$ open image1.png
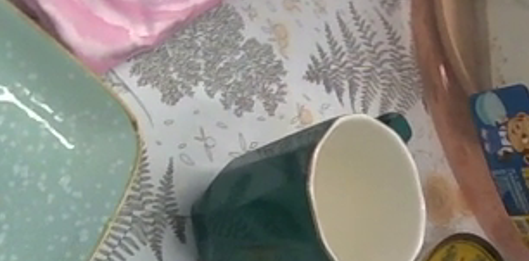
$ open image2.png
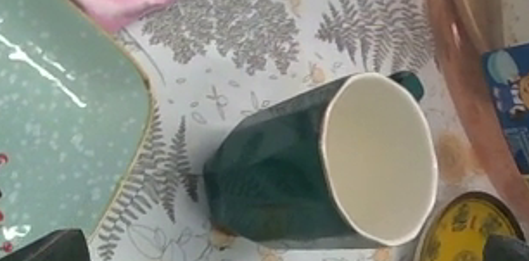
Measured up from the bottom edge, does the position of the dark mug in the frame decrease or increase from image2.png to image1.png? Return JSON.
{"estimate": "decrease"}
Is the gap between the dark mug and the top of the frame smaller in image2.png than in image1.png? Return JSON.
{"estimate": "yes"}
